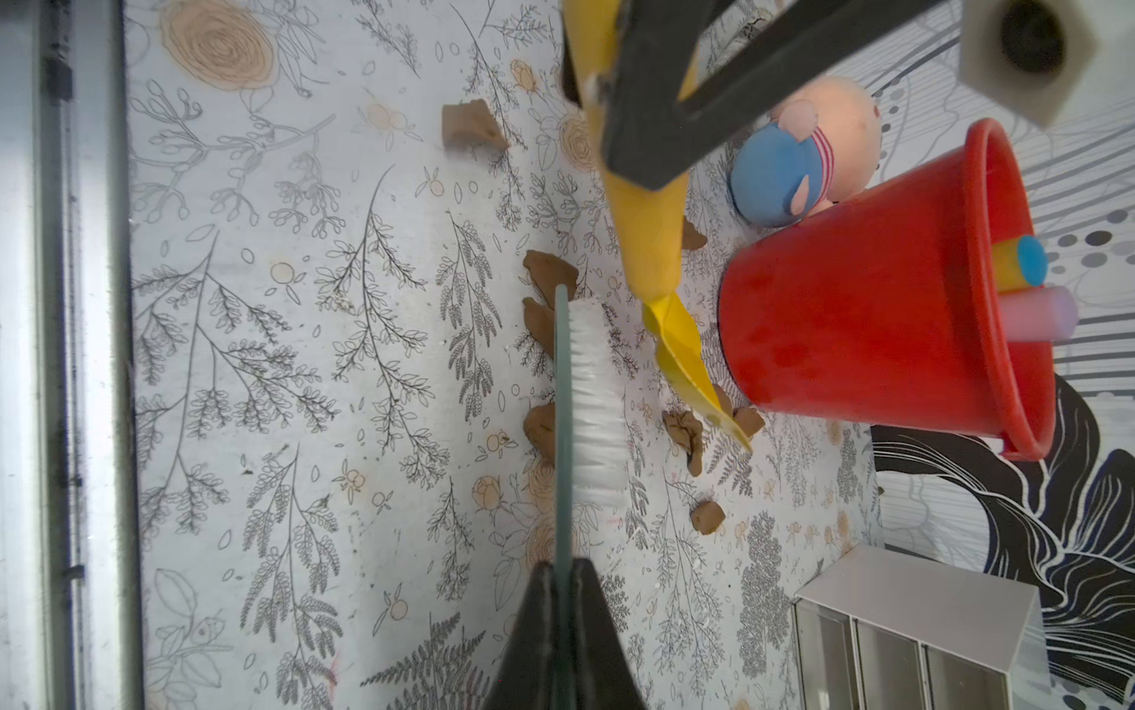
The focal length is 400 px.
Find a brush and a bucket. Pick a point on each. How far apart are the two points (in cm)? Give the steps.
Brush: at (589, 388), depth ~ 11.3 cm
Bucket: at (861, 316), depth ~ 26.4 cm
Offset across the image ~ 19.4 cm
Depth offset = 26.4 - 11.3 = 15.1 cm
Straight-line distance = sqrt(offset across the image**2 + depth offset**2) = sqrt(19.4**2 + 15.1**2) = 24.6 cm
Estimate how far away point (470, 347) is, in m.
0.23
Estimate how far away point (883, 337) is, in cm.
25.5
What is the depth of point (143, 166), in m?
0.16
